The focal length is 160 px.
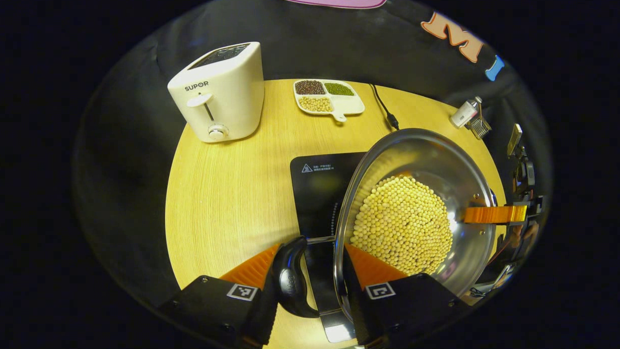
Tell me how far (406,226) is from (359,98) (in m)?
0.342

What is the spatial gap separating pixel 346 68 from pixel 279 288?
0.527m

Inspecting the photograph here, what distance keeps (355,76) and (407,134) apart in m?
0.368

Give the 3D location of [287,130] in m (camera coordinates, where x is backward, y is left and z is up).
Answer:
(-0.298, 0.044, 0.095)

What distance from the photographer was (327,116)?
0.327m

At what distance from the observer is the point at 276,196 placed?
0.243 m

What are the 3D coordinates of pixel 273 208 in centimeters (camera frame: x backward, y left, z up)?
(-23.4, 5.5, -5.8)

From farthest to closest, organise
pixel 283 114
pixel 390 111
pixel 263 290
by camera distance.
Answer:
pixel 390 111 > pixel 283 114 > pixel 263 290

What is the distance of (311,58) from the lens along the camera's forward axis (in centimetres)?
32.2

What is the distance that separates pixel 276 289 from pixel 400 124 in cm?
44.2

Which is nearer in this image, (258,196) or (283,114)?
(258,196)

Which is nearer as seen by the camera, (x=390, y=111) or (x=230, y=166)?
(x=230, y=166)

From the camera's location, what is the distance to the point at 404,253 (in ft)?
0.557

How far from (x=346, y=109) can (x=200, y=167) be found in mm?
332

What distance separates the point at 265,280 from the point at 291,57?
490 mm

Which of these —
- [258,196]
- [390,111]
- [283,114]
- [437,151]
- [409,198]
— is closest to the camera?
[437,151]

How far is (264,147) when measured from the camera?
10.96 inches

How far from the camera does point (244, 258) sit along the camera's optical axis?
191 millimetres

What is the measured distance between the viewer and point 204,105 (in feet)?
0.605

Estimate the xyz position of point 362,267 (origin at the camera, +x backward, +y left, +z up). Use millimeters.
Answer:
(-93, -37, -75)

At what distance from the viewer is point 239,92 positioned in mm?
190

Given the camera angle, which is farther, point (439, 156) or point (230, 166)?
point (230, 166)

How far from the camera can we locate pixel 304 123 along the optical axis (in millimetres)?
310
